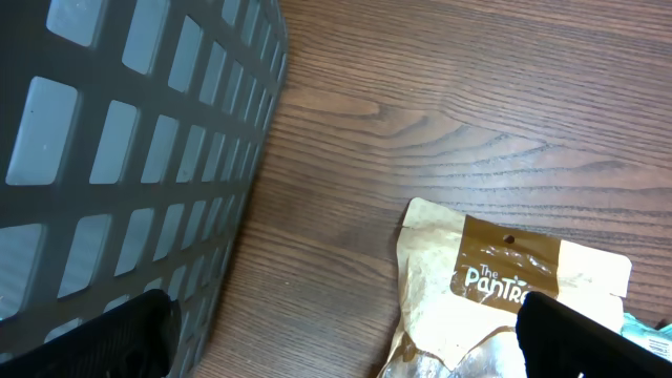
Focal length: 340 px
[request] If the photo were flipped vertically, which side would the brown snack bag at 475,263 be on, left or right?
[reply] right
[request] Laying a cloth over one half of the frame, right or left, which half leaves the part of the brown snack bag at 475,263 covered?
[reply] right
